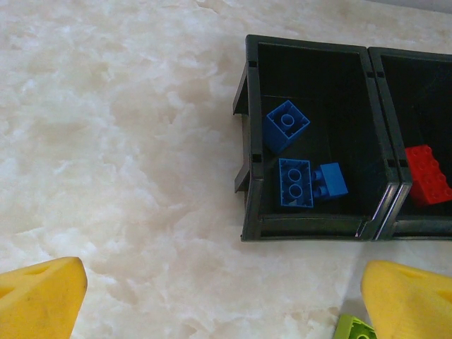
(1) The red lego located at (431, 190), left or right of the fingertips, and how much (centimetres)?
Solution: 21.6 cm right
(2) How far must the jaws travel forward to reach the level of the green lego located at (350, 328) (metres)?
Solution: around 0.080 m
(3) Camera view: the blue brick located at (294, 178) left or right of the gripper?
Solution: right
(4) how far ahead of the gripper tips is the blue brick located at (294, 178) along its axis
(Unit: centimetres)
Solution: around 17.8 cm
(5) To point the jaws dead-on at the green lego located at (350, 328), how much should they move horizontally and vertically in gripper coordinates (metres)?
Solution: 0.106 m right, then 0.146 m down
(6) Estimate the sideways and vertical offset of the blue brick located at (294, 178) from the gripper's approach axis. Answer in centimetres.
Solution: 7.1 cm right, then 5.6 cm down
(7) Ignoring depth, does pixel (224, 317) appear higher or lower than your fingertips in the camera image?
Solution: lower
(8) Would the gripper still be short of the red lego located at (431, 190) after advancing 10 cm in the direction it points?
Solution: yes
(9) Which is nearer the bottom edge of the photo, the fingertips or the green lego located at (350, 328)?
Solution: the green lego located at (350, 328)
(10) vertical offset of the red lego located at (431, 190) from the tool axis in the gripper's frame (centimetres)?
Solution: 7.1 cm down
